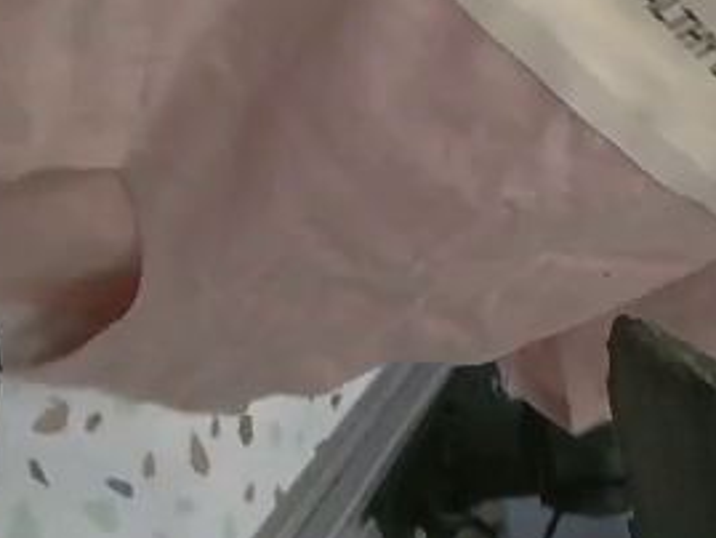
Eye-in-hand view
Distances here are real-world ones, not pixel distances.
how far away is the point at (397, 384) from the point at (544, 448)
My estimate is 10.0 cm.
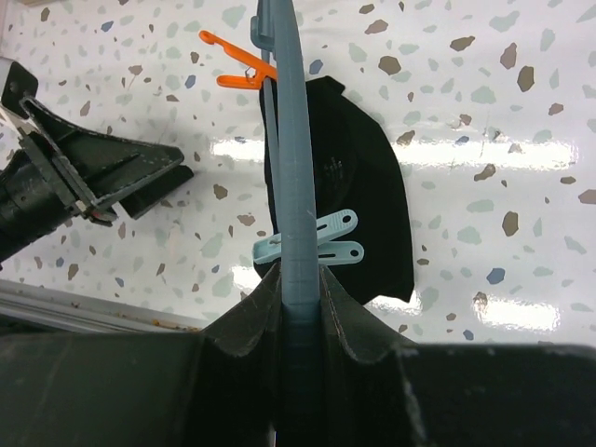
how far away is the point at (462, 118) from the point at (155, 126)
My estimate is 32.7 cm.
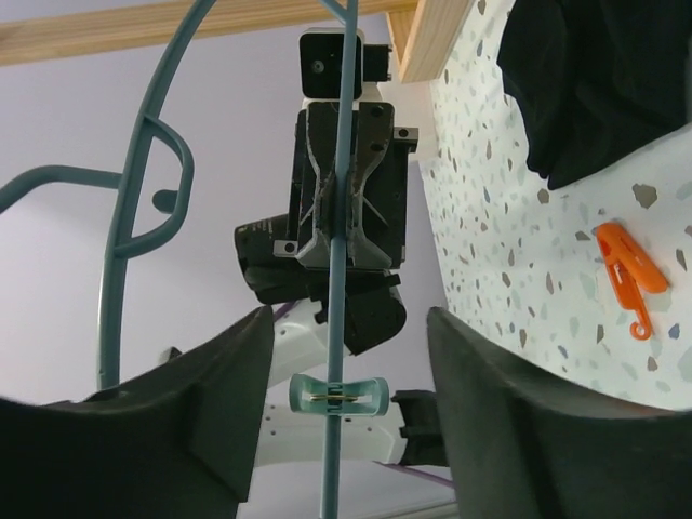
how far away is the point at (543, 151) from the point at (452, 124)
My estimate is 24.8 cm.
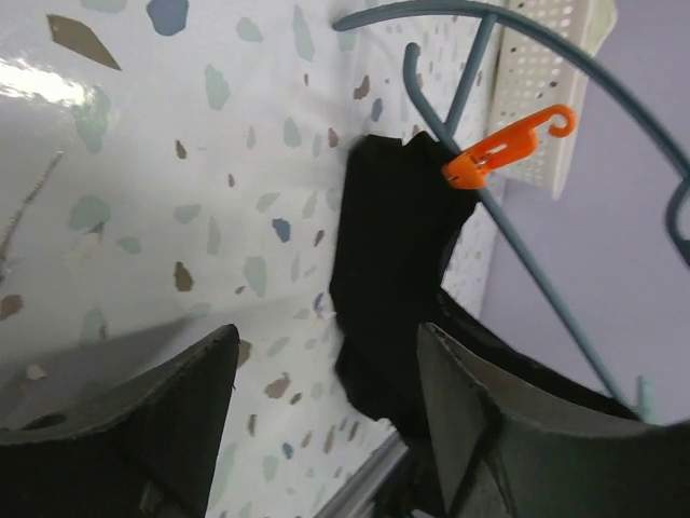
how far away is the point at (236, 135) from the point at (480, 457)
My estimate is 13.3 cm.
